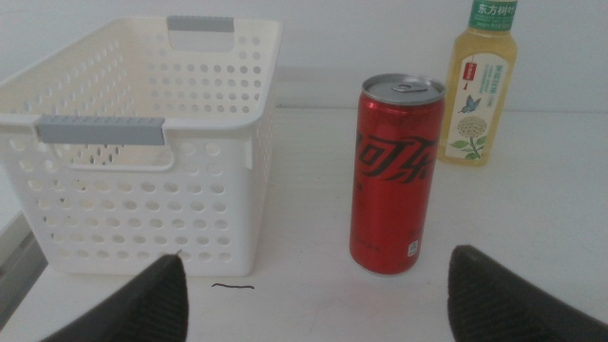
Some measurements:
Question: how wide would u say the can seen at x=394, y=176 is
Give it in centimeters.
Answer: 5.2 centimeters

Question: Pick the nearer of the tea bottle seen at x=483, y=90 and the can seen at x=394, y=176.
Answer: the can

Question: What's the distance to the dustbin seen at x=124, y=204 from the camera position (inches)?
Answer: 11.2 inches

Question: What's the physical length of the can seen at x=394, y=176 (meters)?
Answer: 0.151 meters

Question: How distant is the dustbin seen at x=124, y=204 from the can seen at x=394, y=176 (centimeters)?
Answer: 17.9 centimeters

